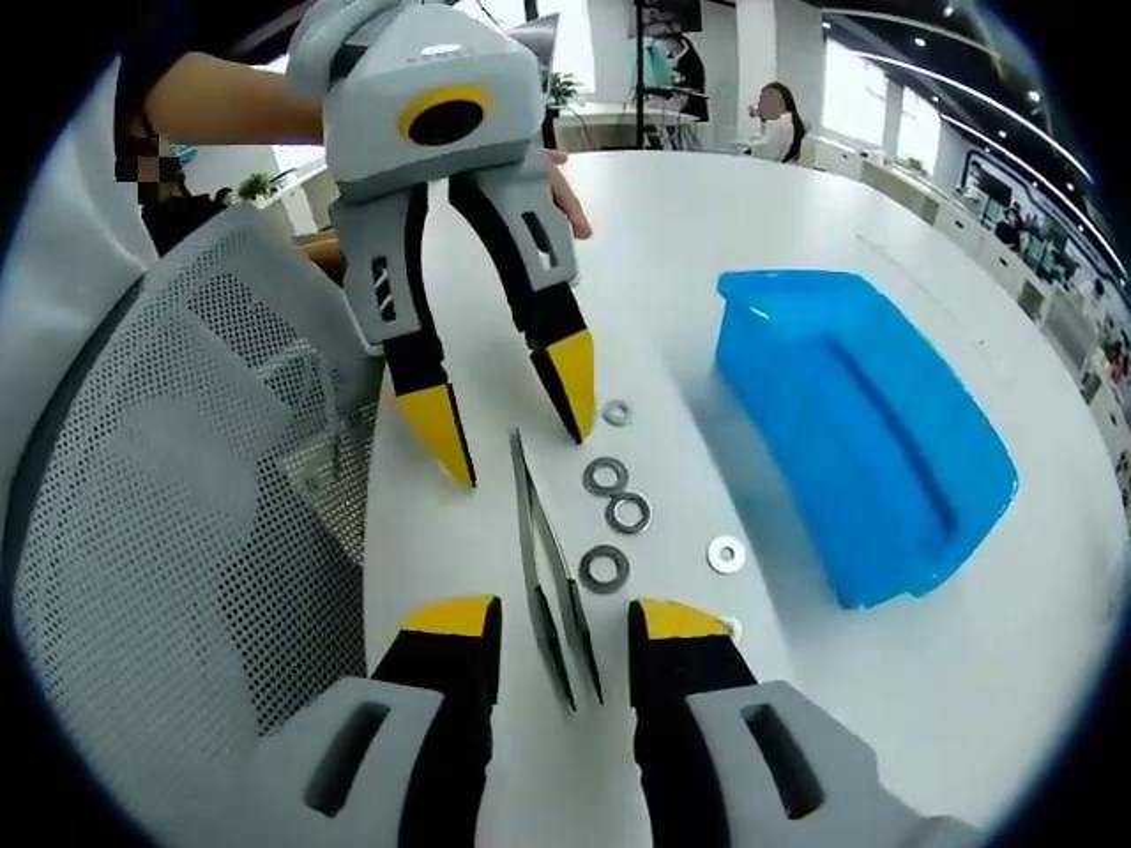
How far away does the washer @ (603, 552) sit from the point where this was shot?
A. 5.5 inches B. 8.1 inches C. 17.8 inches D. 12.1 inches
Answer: A. 5.5 inches
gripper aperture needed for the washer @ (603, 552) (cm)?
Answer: 1.9 centimeters
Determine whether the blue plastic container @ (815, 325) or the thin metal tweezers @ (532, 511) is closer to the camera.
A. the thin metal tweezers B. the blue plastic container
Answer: A. the thin metal tweezers
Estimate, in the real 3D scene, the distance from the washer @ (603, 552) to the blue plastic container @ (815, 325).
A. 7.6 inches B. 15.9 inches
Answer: A. 7.6 inches
